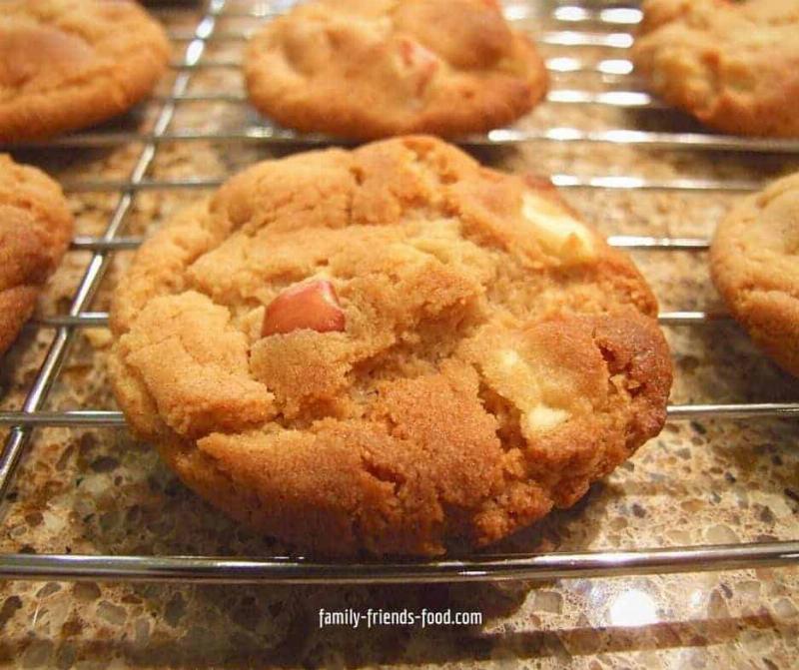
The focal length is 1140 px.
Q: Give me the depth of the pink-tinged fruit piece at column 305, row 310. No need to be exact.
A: 15 cm
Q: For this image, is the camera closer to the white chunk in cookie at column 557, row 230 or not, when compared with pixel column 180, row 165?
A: yes
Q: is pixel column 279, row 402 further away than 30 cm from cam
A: no
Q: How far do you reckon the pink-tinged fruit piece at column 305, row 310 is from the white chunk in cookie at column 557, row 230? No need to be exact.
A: 4 cm
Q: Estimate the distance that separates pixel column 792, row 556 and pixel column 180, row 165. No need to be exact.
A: 13 cm
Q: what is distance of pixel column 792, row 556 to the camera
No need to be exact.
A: 14 cm
